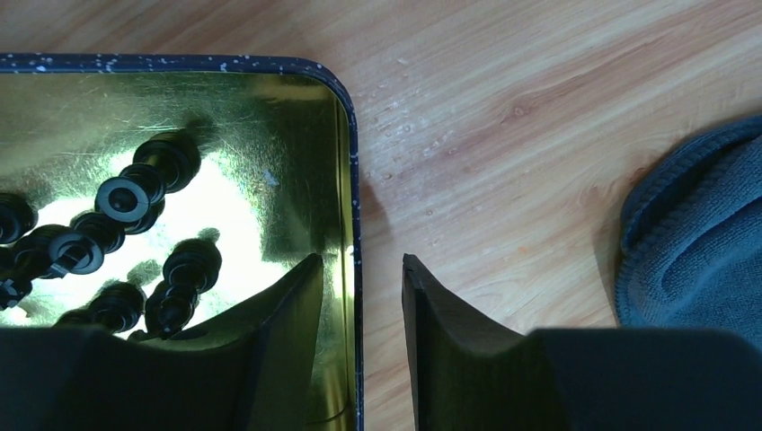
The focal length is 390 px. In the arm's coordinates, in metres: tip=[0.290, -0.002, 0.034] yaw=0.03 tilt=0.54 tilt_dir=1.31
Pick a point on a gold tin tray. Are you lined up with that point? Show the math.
Gold tin tray: pixel (268, 197)
Where the gripper would land: (361, 263)
Offset right in the image ≈ -0.034 m
Offset up in the image ≈ 0.025 m
Image right, in the arm's axes = (cos(yaw), sin(yaw)) = (cos(0.03), sin(0.03)) = (1.000, 0.030)
Image up, in the arm's axes = (-sin(yaw), cos(yaw)) = (-0.030, 1.000)
Move = offset right * image right + offset up * image up = -0.034 * (1.000, 0.030) + 0.025 * (-0.030, 1.000) = (-0.035, 0.024) m
New position = tip + move = (0.290, -0.002) + (-0.035, 0.024) = (0.255, 0.022) m
Length of the move = sqrt((-0.035)^2 + 0.024^2) = 0.042 m
Lined up (within 0.02 m)? 0.042 >= 0.02, so no
